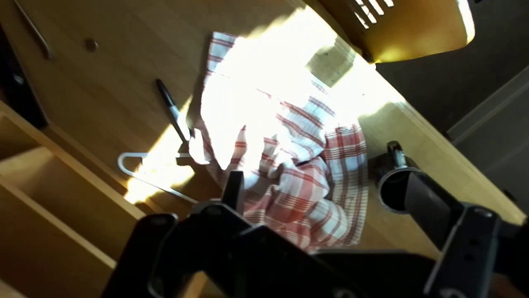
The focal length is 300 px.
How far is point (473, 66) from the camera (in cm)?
109.5
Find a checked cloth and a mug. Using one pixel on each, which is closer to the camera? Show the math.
Checked cloth: at (270, 133), depth: about 48.9 cm
Mug: at (395, 164), depth: about 43.4 cm
Comparison: 43.4 < 48.9
Answer: mug
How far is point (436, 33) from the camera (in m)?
0.458
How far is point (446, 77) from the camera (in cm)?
112.2
